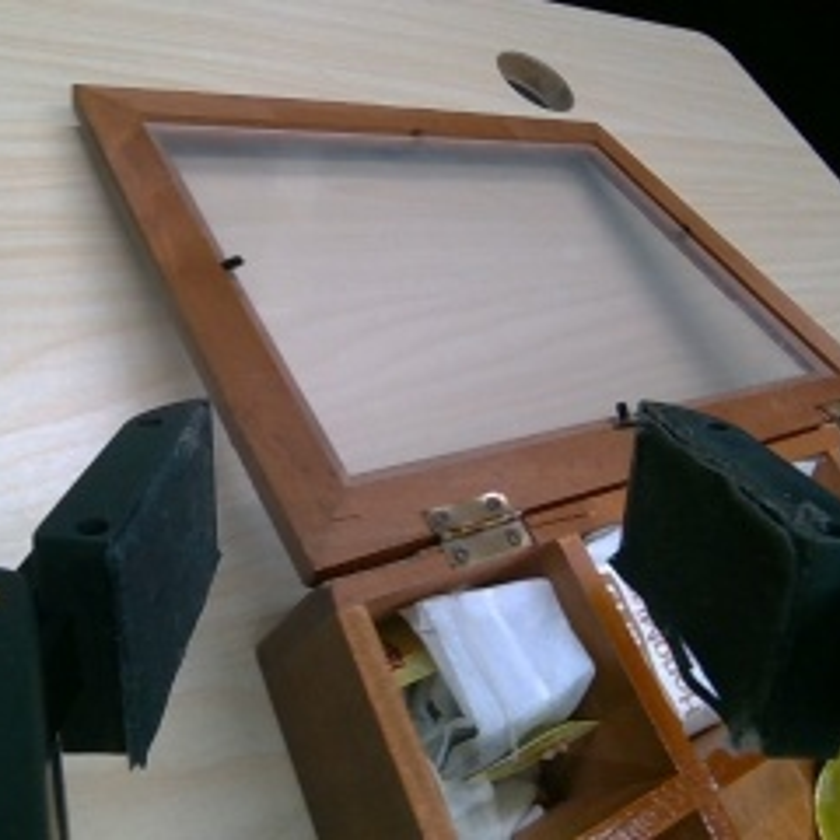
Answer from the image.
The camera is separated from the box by 11.7 in.
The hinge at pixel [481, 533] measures 0.6 in across.
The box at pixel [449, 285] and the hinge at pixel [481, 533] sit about 5.7 in from each other.
